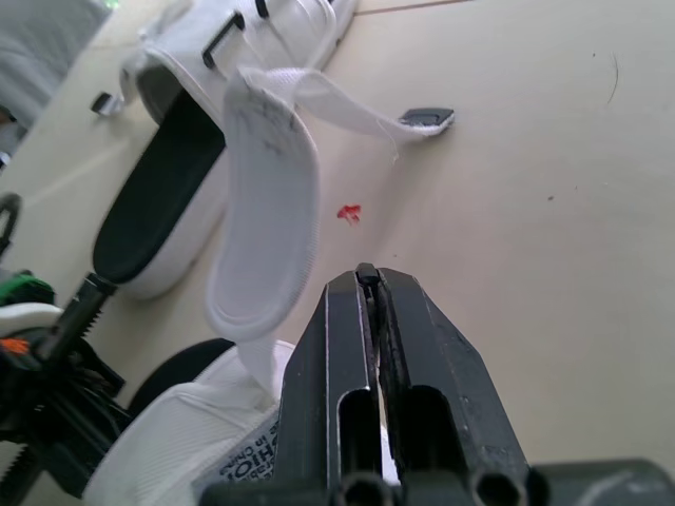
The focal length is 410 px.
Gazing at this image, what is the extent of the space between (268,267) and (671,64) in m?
0.157

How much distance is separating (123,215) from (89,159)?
0.188 m

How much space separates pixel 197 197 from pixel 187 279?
0.049m

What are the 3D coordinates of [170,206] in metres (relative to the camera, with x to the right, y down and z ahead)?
(-0.098, -0.029, 0.242)

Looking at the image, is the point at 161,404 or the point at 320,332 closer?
the point at 320,332

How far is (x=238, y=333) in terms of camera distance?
0.121 m

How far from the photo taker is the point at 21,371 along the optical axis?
0.542 ft

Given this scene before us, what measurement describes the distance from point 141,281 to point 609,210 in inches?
9.16

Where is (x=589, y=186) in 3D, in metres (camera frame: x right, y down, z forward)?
(0.088, -0.024, 0.142)

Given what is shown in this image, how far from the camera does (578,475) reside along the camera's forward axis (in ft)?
0.156

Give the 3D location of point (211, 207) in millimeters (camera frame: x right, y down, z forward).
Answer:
(-75, -29, 244)

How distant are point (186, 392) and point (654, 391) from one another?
14.0cm

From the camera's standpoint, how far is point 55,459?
0.547 feet

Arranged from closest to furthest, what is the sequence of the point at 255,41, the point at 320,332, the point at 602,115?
the point at 320,332 < the point at 602,115 < the point at 255,41

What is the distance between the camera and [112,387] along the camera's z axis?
0.220 meters

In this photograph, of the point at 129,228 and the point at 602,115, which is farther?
the point at 129,228

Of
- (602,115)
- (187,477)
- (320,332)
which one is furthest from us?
(602,115)

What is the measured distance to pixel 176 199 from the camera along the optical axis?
24.0 centimetres

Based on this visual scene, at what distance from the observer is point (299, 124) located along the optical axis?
4.50 inches

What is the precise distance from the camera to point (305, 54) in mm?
247

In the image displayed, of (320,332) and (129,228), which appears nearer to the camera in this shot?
(320,332)

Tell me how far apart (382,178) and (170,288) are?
0.479ft

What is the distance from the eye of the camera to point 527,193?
152 mm
